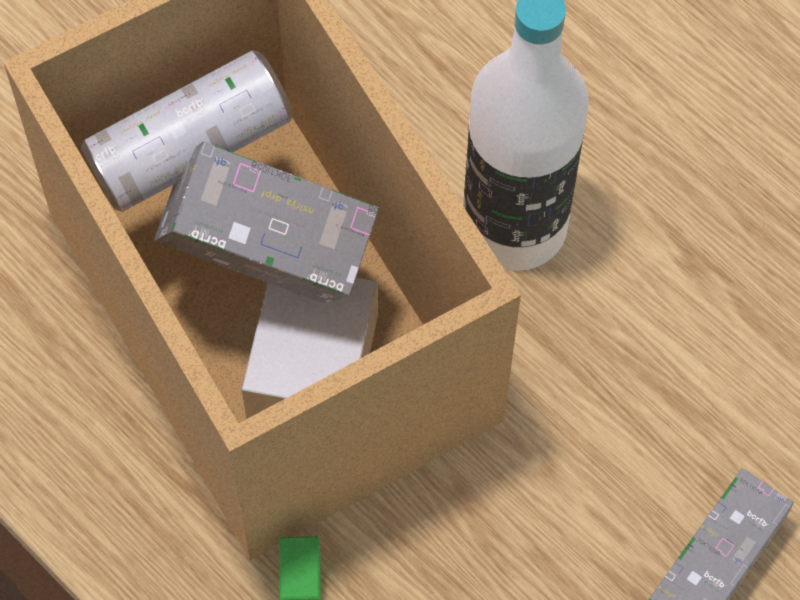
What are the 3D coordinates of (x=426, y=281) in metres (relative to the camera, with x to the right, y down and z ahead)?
(0.018, -0.012, 1.553)

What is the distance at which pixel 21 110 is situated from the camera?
1.501 metres

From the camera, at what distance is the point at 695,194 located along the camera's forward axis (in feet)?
5.485

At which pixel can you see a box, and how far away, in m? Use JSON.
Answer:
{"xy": [267, 224], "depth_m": 1.481}

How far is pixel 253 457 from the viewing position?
1.391m

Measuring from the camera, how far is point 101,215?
4.657 feet

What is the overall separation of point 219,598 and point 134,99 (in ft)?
1.117

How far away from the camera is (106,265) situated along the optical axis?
1.486 meters

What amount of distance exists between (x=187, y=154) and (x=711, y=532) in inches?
16.75

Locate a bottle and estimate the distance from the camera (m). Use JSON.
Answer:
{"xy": [526, 140], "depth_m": 1.470}

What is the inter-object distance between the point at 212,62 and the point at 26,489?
31.8 cm

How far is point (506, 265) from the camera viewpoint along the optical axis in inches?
64.58

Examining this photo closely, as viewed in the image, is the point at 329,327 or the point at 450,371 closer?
the point at 450,371

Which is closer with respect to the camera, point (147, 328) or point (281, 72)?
point (147, 328)

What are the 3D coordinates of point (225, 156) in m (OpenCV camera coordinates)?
(-0.111, -0.091, 1.476)

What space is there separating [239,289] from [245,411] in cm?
10.2

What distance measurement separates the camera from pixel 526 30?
4.544 feet

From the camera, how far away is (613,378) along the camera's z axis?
1.615 meters

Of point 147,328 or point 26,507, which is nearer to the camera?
point 147,328
